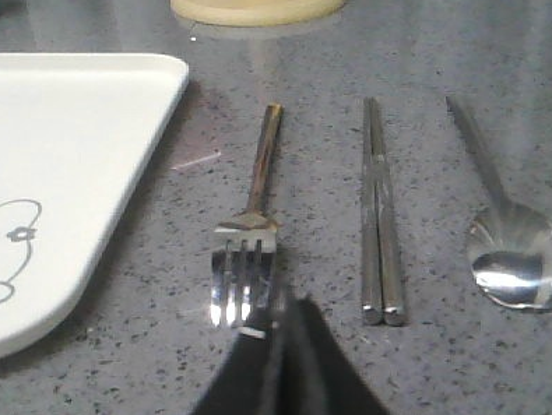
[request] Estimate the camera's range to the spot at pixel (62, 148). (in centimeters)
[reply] 35 cm
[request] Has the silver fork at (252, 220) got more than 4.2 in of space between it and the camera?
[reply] yes
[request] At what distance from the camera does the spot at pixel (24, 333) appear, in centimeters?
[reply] 22 cm
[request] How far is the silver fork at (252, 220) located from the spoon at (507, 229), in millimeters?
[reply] 101 mm
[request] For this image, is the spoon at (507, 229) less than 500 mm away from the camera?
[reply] yes
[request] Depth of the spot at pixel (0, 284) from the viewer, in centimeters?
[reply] 26 cm
